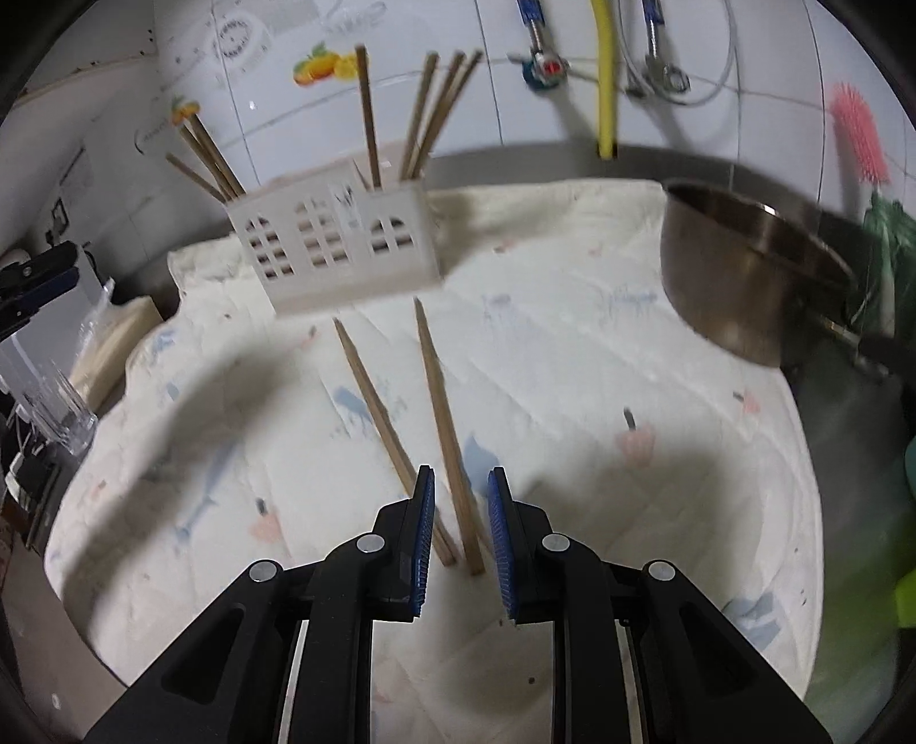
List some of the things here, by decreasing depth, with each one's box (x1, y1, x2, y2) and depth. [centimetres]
white plastic basket: [226, 160, 439, 313], 28.3 cm
wooden chopstick: [399, 52, 439, 181], 18.6 cm
wooden chopstick: [409, 50, 483, 179], 18.5 cm
wooden chopstick: [414, 298, 484, 575], 16.8 cm
wooden chopstick: [334, 318, 457, 566], 15.3 cm

